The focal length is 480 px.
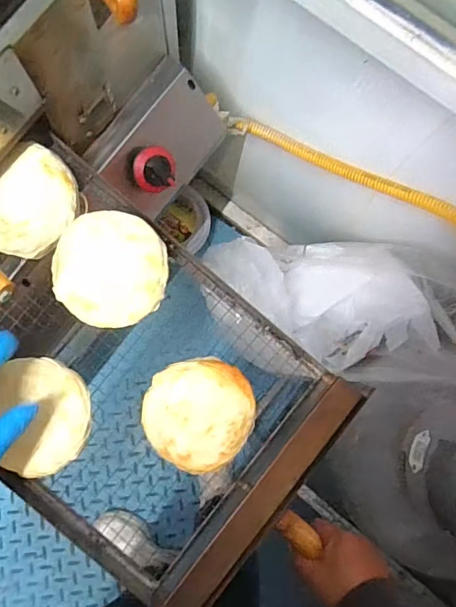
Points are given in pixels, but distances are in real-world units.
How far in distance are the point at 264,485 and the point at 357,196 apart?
73.4cm

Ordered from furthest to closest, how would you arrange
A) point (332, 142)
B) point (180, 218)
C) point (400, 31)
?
point (180, 218) > point (332, 142) > point (400, 31)

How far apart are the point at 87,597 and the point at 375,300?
92.5 cm

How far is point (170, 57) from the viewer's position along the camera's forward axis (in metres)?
0.610

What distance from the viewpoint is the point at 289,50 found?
0.581 meters

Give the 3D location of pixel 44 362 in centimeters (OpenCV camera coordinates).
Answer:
(-17.8, 5.7, 45.8)

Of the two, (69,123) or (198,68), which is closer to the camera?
(69,123)

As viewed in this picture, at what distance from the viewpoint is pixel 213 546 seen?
1.437ft

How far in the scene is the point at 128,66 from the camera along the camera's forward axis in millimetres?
545

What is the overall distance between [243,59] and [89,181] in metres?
0.287

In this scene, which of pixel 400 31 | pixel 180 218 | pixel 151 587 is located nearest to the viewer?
pixel 400 31

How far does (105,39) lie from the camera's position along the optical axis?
47.7 centimetres

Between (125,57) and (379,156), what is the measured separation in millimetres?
356

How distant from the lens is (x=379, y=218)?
0.996m

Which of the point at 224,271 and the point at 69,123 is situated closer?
the point at 69,123

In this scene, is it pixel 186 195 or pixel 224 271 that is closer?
pixel 224 271

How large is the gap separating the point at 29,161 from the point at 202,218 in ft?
1.885

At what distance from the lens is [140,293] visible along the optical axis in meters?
0.469

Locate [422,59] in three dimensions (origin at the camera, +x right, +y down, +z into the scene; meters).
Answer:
(0.168, -0.212, 0.422)

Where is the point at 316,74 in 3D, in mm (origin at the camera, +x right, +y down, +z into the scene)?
(108, -283, 595)

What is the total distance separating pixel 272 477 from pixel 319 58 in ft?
1.534

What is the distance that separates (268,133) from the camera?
72.6 cm

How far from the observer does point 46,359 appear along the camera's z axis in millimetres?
463
